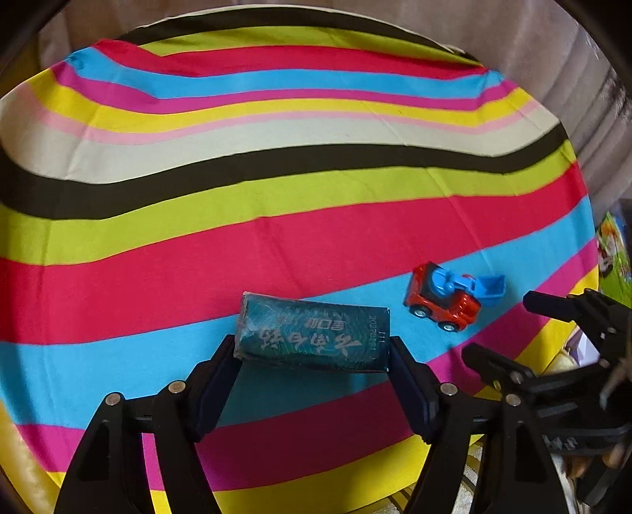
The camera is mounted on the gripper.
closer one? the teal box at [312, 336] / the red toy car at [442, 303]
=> teal box
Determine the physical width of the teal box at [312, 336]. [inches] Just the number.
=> 1.1
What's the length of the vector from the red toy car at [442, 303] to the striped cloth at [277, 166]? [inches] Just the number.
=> 6.8
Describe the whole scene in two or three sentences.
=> A round surface covered in brightly coloured fabric holds a small teal package and a little red and blue toy vehicle. Black gripper fingers reach in from the bottom, on either side of the package, and another black mechanical part is at the right. Pale, folded fabric hangs in the background.
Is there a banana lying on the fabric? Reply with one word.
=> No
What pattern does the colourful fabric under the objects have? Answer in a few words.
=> Wide multicoloured stripes
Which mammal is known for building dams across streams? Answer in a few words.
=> The beaver
